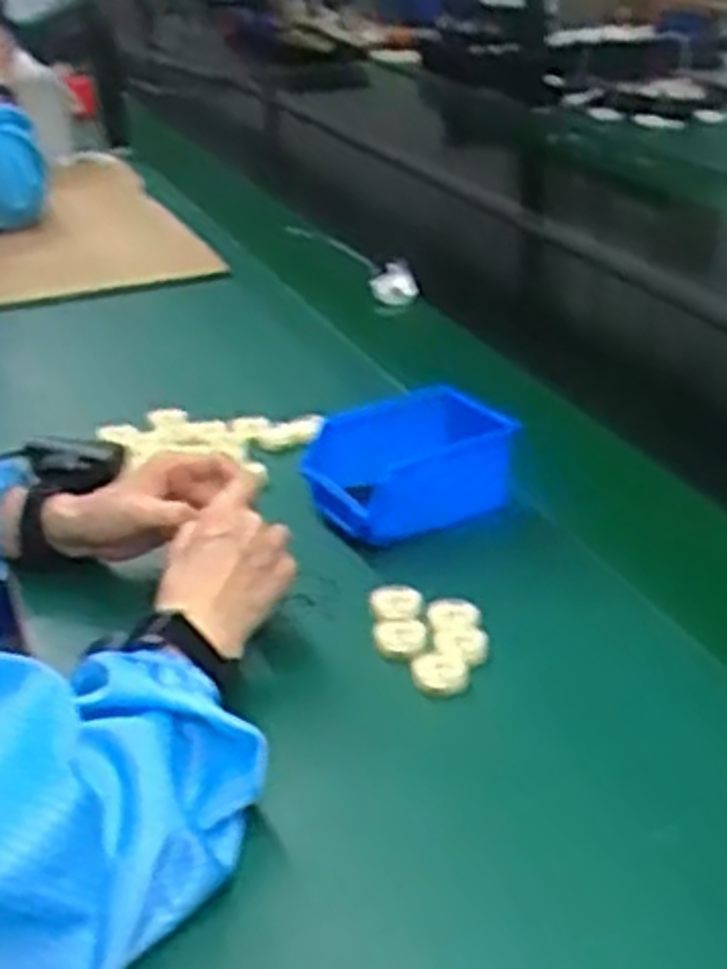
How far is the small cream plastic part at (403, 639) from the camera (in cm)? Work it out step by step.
Endpoints: (373, 639), (428, 639)
Real size ≈ 3.6 cm
Apparent size = 428 - 373 = 55 px
Focal length ≈ 1160 px
Distance from the camera = focal length * real size / apparent size = 1160 * 3.6 / 55 = 75.9 cm
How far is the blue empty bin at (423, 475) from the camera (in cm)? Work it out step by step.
Endpoints: (310, 491), (518, 428)
Real size ≈ 16.7 cm
Apparent size = sqrt((518 - 310)^2 + (491 - 428)^2) = 217 px
Distance from the camera = focal length * real size / apparent size = 1160 * 16.7 / 217 = 89.3 cm
